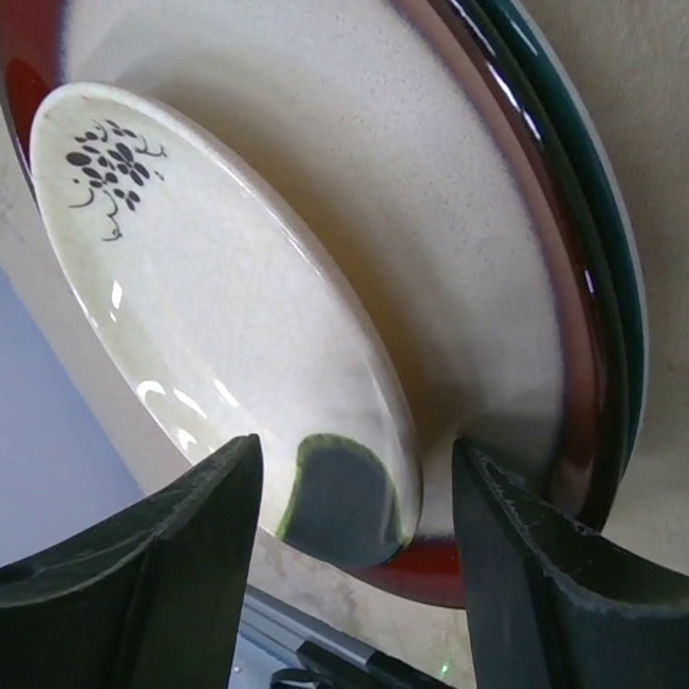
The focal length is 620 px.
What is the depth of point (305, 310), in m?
0.15
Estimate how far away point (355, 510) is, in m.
0.18
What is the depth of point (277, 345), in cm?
17.2
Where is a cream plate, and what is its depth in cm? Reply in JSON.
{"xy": [228, 319], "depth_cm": 18.1}
